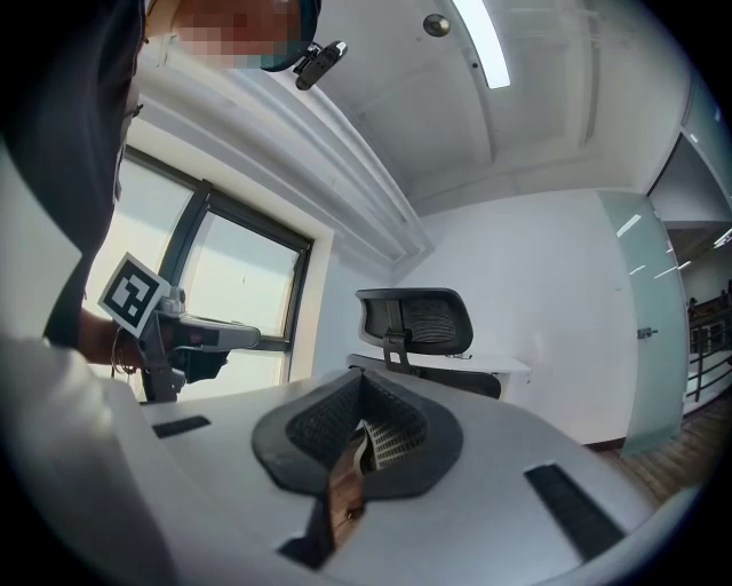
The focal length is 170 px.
Question: Depth of the spot at pixel (x=327, y=202) from the viewer? Round it. Say it as you would aloud.
Answer: four feet

Question: What's the length of the vector from the spot at pixel (x=364, y=183) to the spot at pixel (x=456, y=275)? Round it. Say it as you would aloud.
Answer: four feet

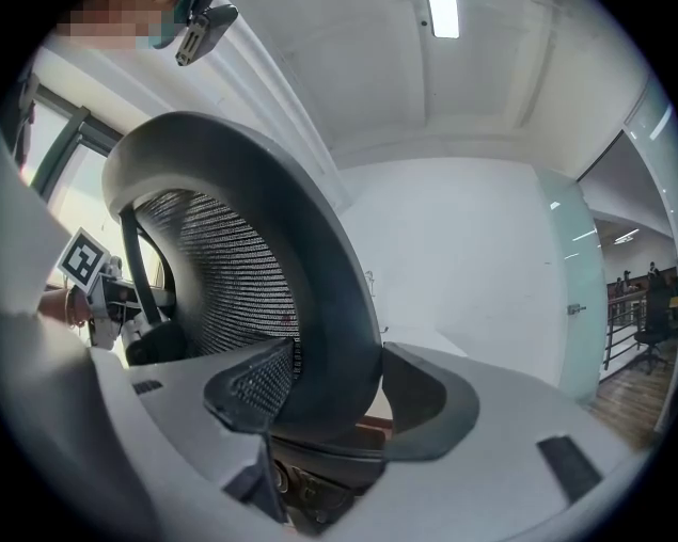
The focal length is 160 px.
Question: Depth of the spot at pixel (x=448, y=149) from the viewer? Round it. Say it as you would aloud.
Answer: five feet

Question: What's the length of the vector from the spot at pixel (x=448, y=149) to the spot at pixel (x=405, y=260)? Round it. Say it as you would aloud.
Answer: five feet

